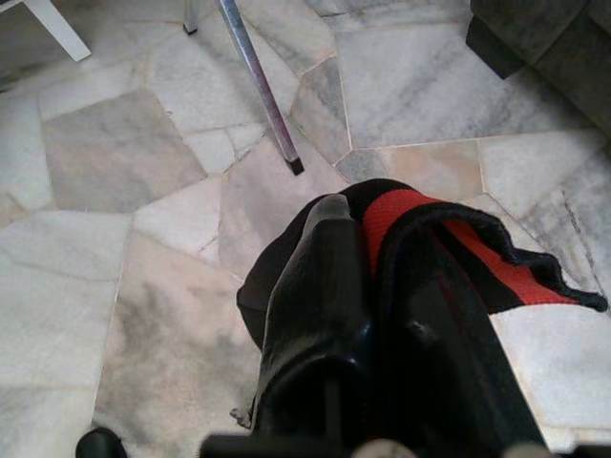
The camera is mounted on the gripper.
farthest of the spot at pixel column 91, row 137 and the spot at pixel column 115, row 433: The spot at pixel column 91, row 137.
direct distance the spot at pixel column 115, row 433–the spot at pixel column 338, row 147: 61.2 cm.
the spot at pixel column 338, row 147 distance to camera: 74.0 cm.
